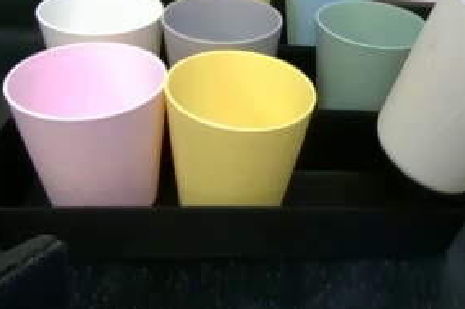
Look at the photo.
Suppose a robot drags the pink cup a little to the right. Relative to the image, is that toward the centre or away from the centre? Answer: toward the centre
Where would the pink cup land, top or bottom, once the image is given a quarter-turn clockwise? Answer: top
